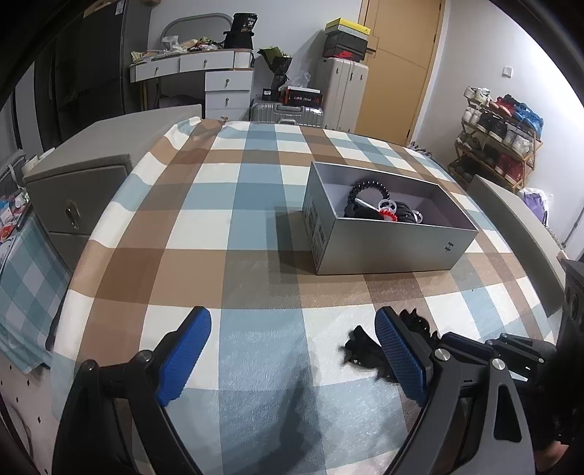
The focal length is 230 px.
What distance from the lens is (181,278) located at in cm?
17.5

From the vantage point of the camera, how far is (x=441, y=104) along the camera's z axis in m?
1.550

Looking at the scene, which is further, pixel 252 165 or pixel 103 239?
pixel 252 165

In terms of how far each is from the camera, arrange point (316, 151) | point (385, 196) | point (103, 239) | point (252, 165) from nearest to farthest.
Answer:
point (103, 239)
point (385, 196)
point (252, 165)
point (316, 151)

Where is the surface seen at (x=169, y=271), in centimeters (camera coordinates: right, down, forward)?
(-10.8, 1.9, 17.7)

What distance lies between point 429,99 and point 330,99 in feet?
4.548

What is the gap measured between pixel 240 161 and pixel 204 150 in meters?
0.088

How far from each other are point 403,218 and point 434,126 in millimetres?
2405

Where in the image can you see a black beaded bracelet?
(365,185)

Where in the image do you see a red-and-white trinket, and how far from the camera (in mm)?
[389, 211], 201 mm

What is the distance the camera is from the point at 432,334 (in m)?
0.156

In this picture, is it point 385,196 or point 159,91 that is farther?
point 159,91

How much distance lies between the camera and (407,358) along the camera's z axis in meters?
0.073

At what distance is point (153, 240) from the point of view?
199 millimetres

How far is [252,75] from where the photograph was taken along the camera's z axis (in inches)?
47.19

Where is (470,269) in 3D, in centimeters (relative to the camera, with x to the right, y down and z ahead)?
(24.2, 2.7, 23.6)

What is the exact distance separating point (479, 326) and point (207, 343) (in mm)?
268

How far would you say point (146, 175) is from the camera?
268mm

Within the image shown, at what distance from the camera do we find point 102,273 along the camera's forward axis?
0.159m
